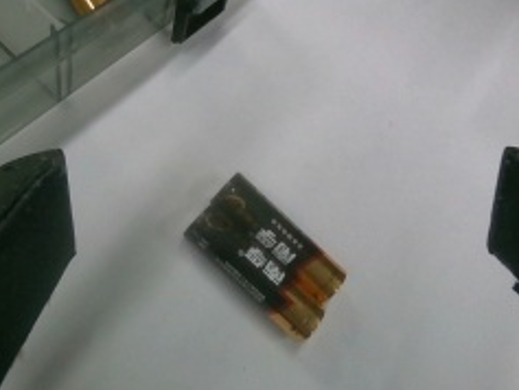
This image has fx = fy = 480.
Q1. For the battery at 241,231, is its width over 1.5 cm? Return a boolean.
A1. true

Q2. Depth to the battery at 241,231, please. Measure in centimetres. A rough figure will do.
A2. about 15 cm

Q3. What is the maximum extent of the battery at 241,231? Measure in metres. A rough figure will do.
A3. about 0.05 m

